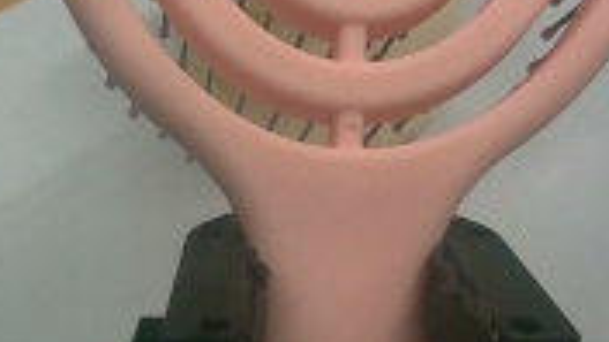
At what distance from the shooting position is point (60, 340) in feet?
0.76

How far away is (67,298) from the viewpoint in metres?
0.24

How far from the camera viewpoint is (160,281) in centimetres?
24.4

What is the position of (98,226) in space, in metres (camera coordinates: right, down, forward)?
(-0.073, 0.020, 0.262)

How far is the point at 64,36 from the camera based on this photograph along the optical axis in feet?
1.11

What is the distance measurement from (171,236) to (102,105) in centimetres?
7.7

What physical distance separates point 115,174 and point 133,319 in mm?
65

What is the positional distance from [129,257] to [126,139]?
0.06m

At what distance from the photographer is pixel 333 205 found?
77 millimetres

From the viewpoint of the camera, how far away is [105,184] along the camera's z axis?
275 mm

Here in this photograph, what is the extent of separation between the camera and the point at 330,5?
0.258 feet

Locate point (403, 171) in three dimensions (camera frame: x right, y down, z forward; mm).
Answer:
(10, 0, 79)

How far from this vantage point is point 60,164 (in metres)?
0.28

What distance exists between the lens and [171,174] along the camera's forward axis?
277mm

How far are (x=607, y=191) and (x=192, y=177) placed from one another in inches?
5.70

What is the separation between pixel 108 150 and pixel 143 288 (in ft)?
0.22

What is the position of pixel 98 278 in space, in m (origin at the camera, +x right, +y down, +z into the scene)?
(-0.069, 0.036, 0.246)
